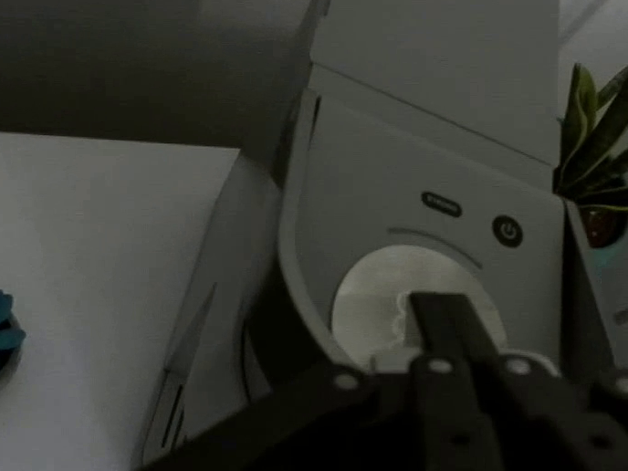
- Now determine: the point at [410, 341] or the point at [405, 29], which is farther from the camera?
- The point at [405, 29].
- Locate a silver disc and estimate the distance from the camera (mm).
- [369, 288], 213 mm
